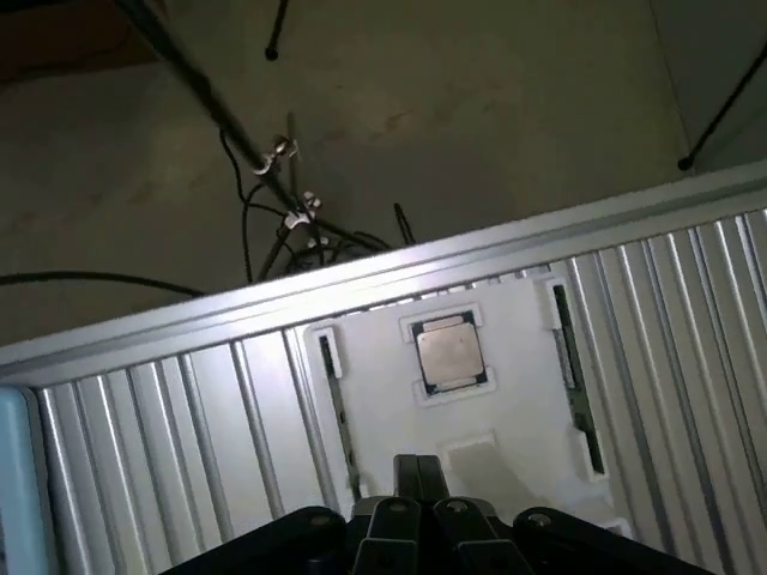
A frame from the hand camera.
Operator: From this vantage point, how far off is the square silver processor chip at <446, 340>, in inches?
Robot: 13 in, roughly.
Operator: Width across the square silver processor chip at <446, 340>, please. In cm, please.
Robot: Around 4 cm across.
